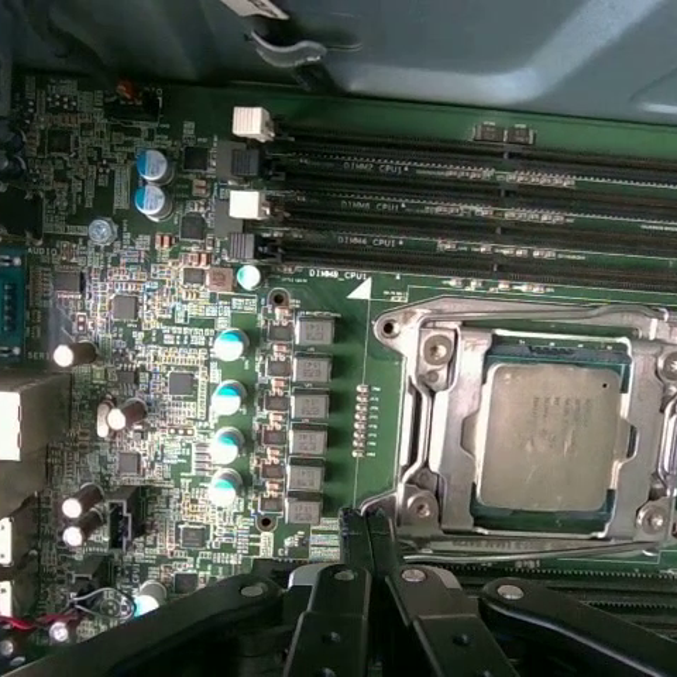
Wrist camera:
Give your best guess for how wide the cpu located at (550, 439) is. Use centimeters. 4.1 centimeters
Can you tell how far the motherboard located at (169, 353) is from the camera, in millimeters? 163 millimeters
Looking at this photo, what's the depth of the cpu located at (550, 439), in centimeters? 16.2 centimeters
